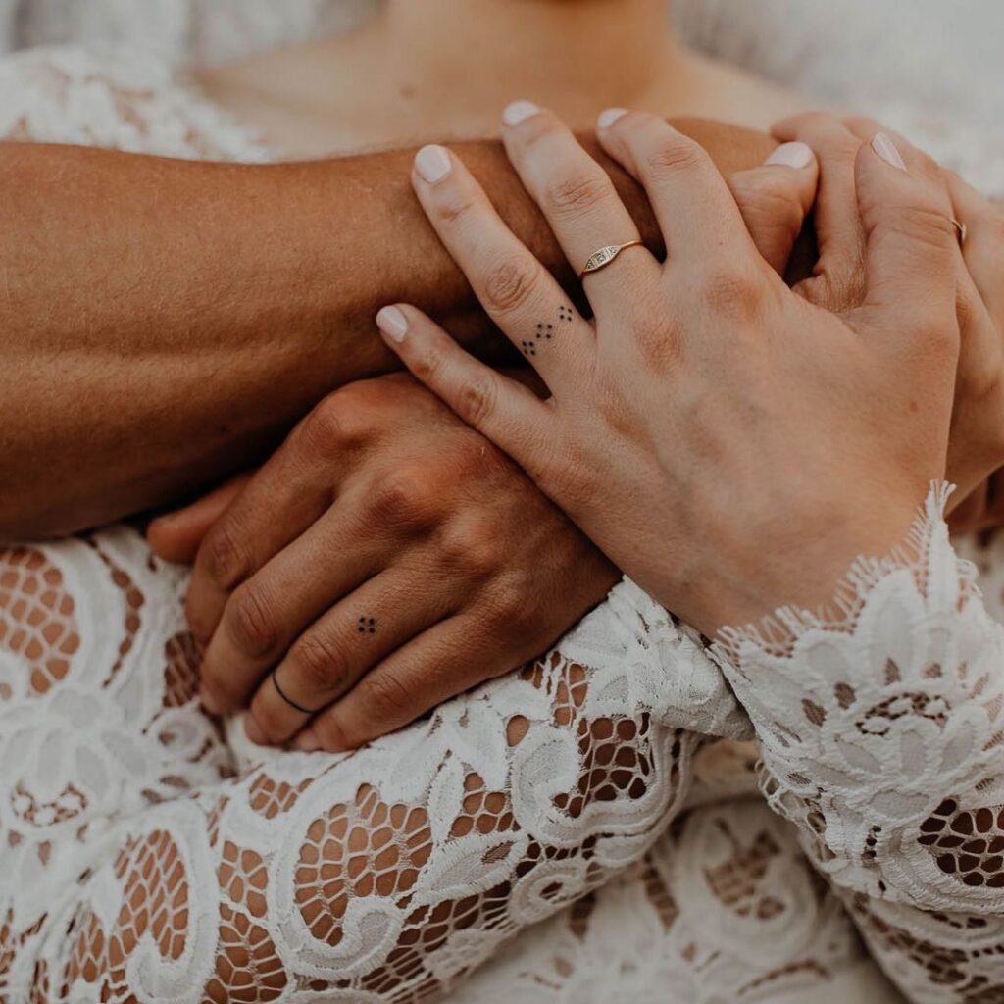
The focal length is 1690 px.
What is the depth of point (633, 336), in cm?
42.2
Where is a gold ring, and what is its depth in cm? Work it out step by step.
Position in the image: (605, 257)
Endpoints: (578, 275), (640, 241)
Size in pixels = sqrt((640 - 578)**2 + (275 - 241)**2) = 71 px
Real size ~ 1.8 cm
Depth = focal length * real size / size in pixels = 1690 * 1.8 / 71 = 42.8 cm
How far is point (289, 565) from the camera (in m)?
0.442
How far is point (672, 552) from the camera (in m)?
0.418
